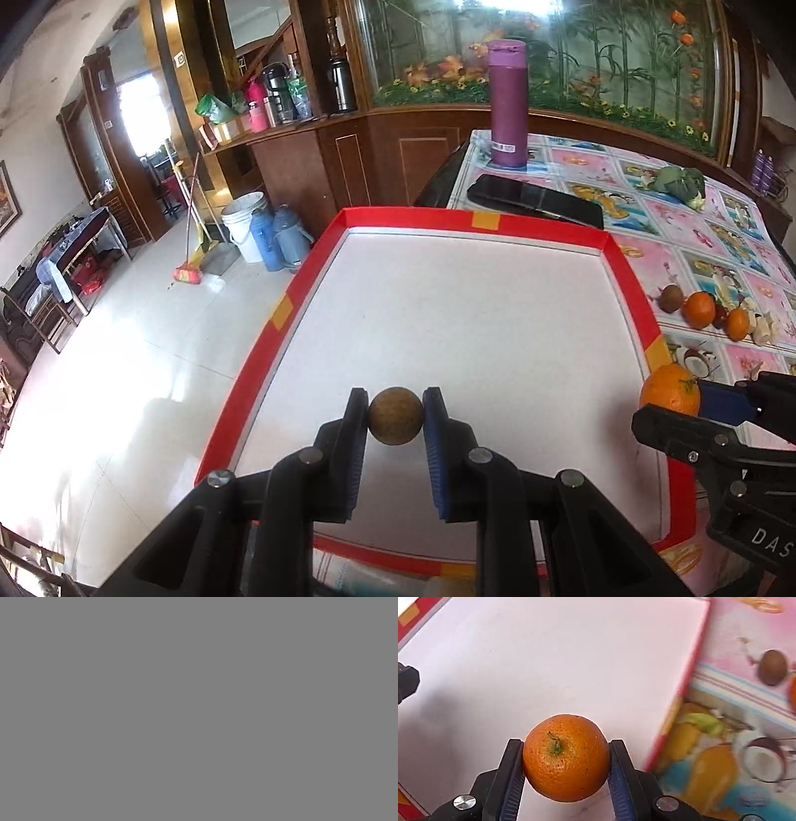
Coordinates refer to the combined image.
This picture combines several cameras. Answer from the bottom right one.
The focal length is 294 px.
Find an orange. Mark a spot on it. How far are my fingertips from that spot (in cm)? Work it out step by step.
Where the fingertips would meet: pixel (565, 753), depth ≈ 12.9 cm
Orange: pixel (566, 758), depth ≈ 10.0 cm
Forward = object depth − fingertip depth = 10.0 − 12.9 = -2.9 cm
Right of the fingertips ≈ 0.0 cm
Down from the fingertips ≈ -0.6 cm
Distance = √(forward² + right² + down²) = √((-2.9)² + 0.0² + (-0.6)²) = 3.0 cm
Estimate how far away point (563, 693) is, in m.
0.196
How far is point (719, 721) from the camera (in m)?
0.164
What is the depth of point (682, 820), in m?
0.067
